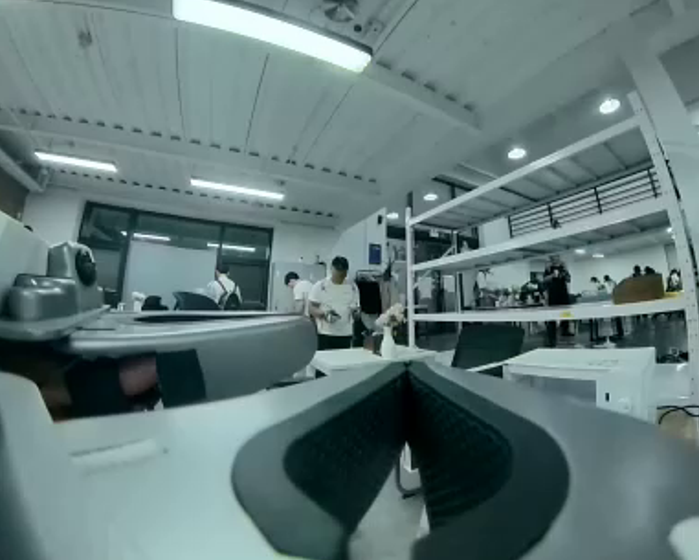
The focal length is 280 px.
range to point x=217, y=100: 2.23 meters
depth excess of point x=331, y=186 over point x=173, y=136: 0.86 meters
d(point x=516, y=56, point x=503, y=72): 0.19 meters
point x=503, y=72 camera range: 1.57 meters
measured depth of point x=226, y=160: 3.15 meters
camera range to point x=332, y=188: 3.70 meters
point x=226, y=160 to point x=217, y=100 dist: 0.97 meters
